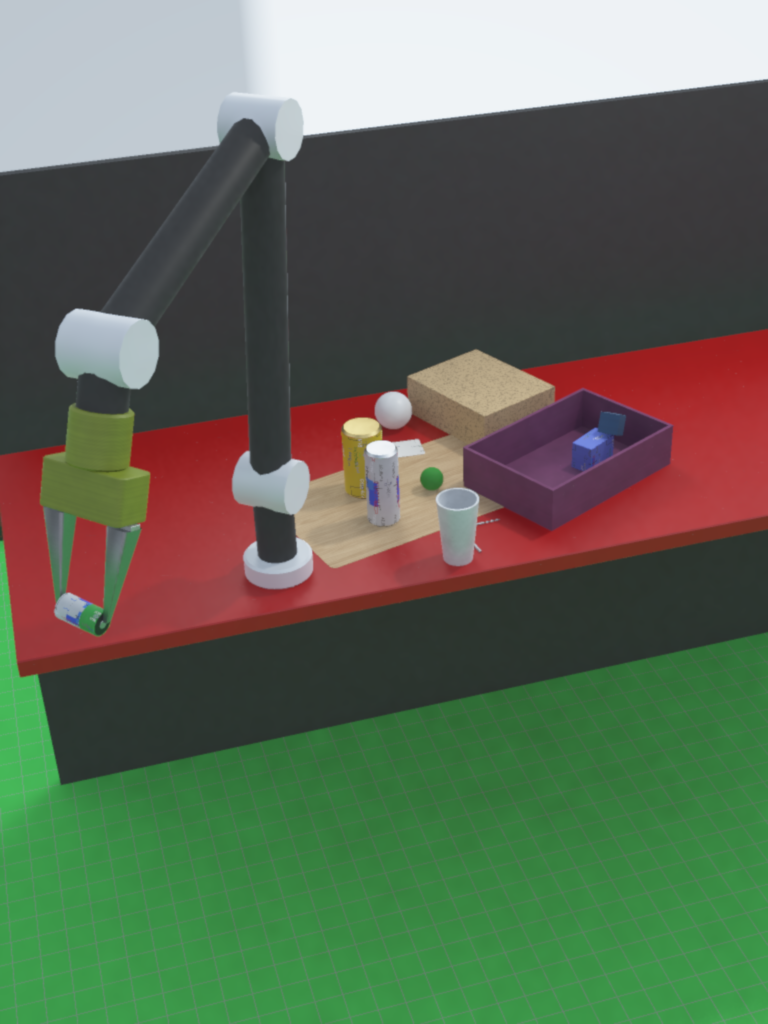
**Question:** Where along the depth axis is the battery, counting from the camera, in m? Tell me briefly.
**Answer:** Depth: 1.69 metres.

**Question:** the ball at (393, 410), width
Report lengths in m. Tell me briefly.
**Answer:** About 0.06 metres.

**Question:** Figure out the length of the can at (382, 483). Report lengths in m. Tell me briefly.
**Answer:** Best guess, 0.14 metres.

**Question:** I'd like to know the width of the can at (382, 483). Report lengths in m. Tell me briefly.
**Answer:** 0.05 metres or so.

**Question:** the depth at the block at (611, 423), in m? Tell me briefly.
**Answer:** About 2.39 metres from the camera.

**Question:** I need the actual distance from the ball at (393, 410) to the battery at (81, 614), not the on-screen one. Report lengths in m. Tell me briefly.
**Answer:** About 0.96 metres apart.

